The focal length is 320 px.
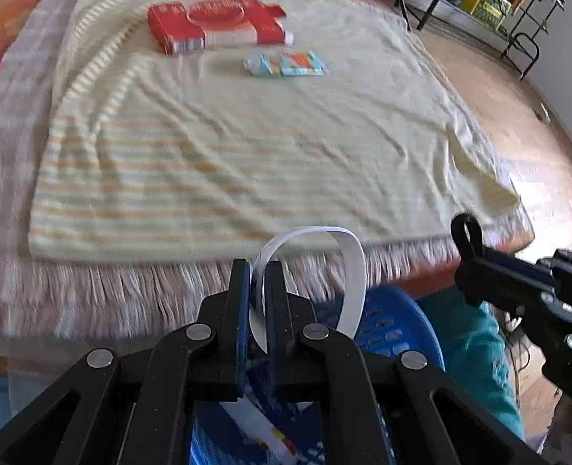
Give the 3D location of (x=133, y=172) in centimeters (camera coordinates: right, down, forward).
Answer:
(-10.2, -3.9, 19.3)

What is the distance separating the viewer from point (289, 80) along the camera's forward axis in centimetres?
29.0

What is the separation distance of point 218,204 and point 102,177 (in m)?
0.082

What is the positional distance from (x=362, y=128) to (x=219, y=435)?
0.414m

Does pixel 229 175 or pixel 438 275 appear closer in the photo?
pixel 229 175

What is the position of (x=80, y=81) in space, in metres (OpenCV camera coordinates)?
(-0.167, -0.119, 0.197)

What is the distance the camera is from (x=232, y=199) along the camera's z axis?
0.697ft

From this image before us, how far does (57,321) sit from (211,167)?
0.482ft

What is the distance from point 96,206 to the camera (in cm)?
17.5

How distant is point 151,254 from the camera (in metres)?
0.177

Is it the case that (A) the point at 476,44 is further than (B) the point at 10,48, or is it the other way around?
(A) the point at 476,44

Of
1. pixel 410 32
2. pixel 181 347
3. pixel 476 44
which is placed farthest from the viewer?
pixel 476 44

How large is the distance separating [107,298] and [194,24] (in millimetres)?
261

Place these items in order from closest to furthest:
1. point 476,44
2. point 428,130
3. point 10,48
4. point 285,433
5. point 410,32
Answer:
point 10,48
point 428,130
point 285,433
point 410,32
point 476,44

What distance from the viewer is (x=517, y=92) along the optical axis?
1.753 m

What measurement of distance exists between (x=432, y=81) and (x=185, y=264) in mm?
464

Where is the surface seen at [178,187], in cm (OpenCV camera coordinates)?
(-7.1, -2.9, 20.1)

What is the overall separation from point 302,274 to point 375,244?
0.069 m

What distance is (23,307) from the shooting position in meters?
0.138

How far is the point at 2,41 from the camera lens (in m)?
0.201

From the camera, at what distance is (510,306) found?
0.116 meters

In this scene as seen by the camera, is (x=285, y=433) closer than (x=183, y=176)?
No

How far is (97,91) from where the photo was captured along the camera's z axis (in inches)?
7.96
